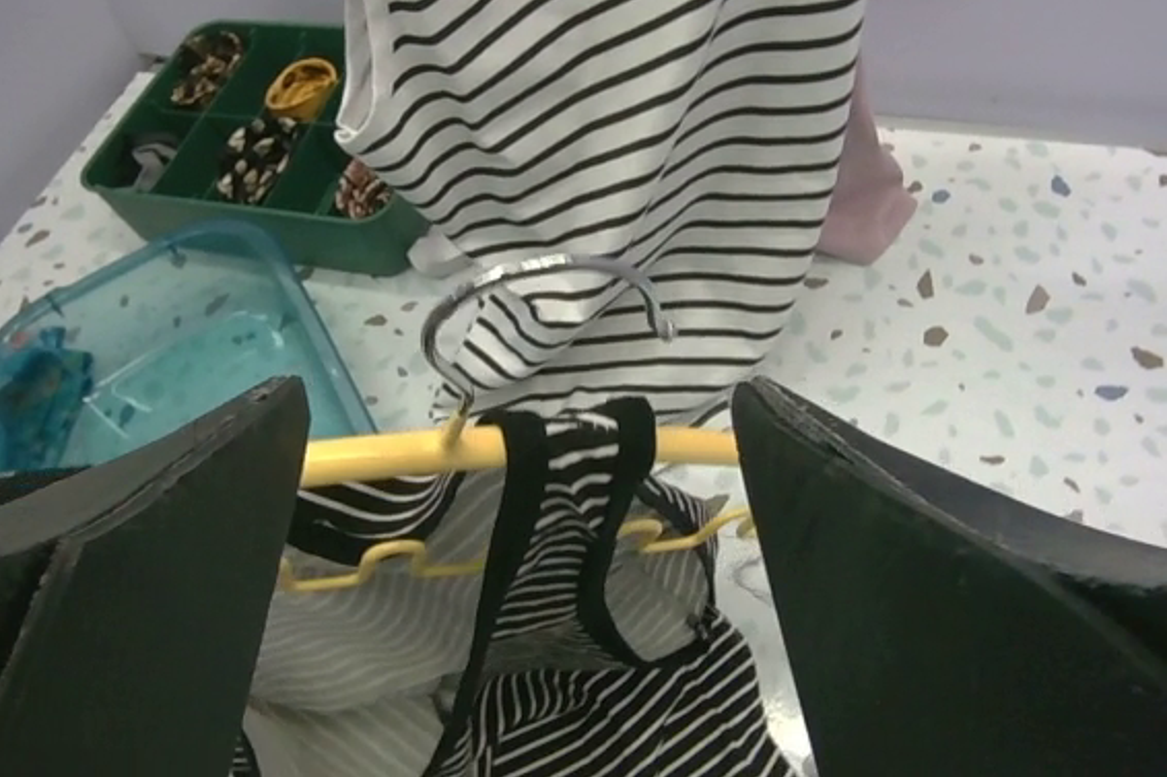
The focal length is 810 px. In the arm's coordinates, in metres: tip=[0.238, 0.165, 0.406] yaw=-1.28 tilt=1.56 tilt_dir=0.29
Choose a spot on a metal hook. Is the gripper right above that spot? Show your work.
Metal hook: pixel (669, 332)
Going straight down, the gripper lands at: (655, 759)
Gap right in the image ≈ 0.036 m
Gap up in the image ≈ 0.236 m
Image right, in the arm's axes = (cos(yaw), sin(yaw)) = (cos(-1.28), sin(-1.28)) = (0.287, -0.958)
Image up, in the arm's axes = (-sin(yaw), cos(yaw)) = (0.958, 0.287)
Move = gap right × image right + gap up × image up = 0.036 × (0.287, -0.958) + 0.236 × (0.958, 0.287) = (0.236, 0.033) m
Goal = tip + move = (0.238, 0.165) + (0.236, 0.033) = (0.474, 0.198) m
Length of the move = √(0.236² + 0.033²) = 0.238 m
Lined up (within 0.02 m)? 0.238 ≥ 0.02, so no
